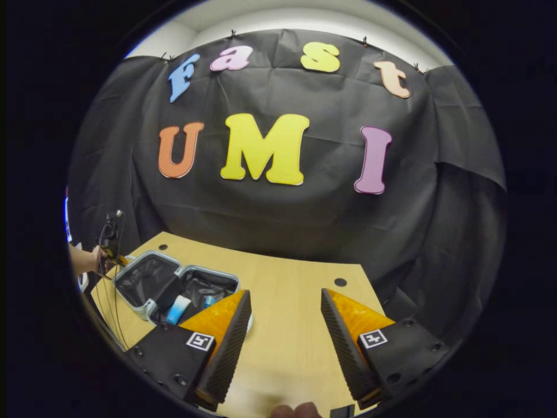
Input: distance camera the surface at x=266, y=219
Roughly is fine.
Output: The depth is 89 centimeters.
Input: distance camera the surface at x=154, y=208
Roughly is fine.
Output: The depth is 89 centimeters.
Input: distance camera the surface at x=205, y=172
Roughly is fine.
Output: The depth is 87 centimeters.
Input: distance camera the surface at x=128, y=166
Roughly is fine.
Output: The depth is 77 centimeters.
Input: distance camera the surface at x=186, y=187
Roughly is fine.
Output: The depth is 90 centimeters.
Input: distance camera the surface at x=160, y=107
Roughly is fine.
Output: The depth is 74 centimeters.
